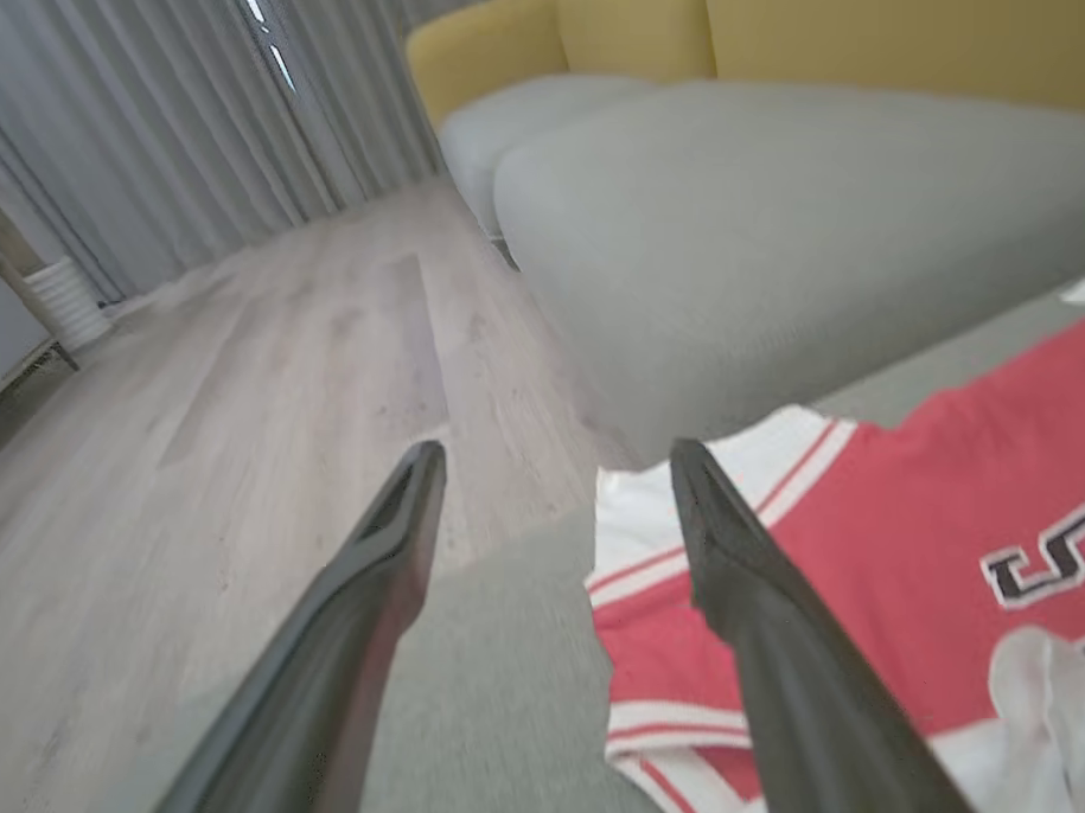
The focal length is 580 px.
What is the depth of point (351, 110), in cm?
301.5
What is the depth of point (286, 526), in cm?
101.8
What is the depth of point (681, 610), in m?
0.243
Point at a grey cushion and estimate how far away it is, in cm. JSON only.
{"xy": [767, 230], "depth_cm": 54.5}
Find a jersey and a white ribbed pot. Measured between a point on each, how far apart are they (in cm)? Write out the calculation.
Jersey: at (1046, 542), depth ≈ 21.1 cm
White ribbed pot: at (61, 287), depth ≈ 239.8 cm
Difference in the image plane ≈ 234.8 cm
Depth difference = 239.8 - 21.1 = 218.7 cm
Total distance = √(difference in the image plane² + depth difference²) = √(234.8² + 218.7²) = 320.9 cm
